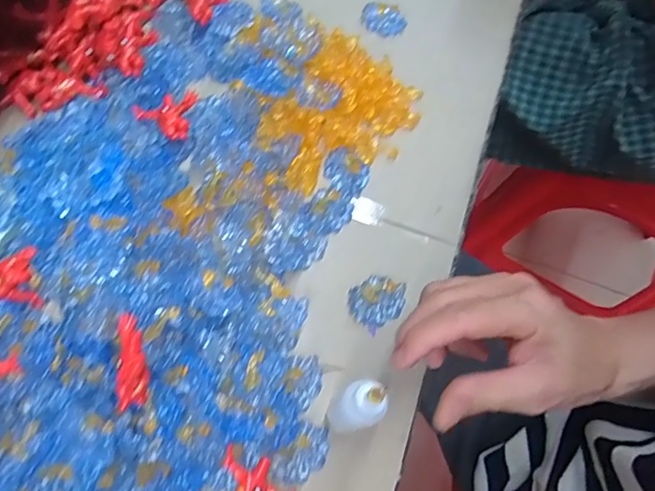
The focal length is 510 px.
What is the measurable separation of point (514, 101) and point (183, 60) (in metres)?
0.37

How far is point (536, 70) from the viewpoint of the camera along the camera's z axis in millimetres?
562

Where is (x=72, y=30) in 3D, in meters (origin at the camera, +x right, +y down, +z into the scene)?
(-0.178, -0.150, 0.338)

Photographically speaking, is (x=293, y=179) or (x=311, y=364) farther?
(x=293, y=179)

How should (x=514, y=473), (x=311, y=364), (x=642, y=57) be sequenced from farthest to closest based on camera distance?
(x=642, y=57)
(x=514, y=473)
(x=311, y=364)

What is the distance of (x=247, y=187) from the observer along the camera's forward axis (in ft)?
1.13

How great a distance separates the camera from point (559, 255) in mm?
1128

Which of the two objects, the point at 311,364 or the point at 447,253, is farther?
the point at 447,253

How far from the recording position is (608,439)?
340 mm

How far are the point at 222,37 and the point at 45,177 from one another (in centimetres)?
17.8

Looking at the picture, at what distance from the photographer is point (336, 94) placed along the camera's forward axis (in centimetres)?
38.1

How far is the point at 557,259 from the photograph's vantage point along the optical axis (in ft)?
3.72

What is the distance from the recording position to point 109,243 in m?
0.32

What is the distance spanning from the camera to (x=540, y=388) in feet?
0.88

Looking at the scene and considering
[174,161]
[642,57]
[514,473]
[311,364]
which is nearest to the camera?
[311,364]

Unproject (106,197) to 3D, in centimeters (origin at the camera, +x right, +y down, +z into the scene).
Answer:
(-15.0, -3.3, 33.6)

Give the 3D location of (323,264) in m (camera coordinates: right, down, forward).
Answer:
(-0.003, 0.013, 0.352)

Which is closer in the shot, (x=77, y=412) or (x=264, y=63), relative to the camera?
(x=77, y=412)

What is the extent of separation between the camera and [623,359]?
0.983ft

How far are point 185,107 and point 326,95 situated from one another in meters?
0.11

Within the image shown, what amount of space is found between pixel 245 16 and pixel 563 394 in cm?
35.8

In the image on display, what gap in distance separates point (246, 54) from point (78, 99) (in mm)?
132

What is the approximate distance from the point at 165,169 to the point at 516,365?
0.846 ft
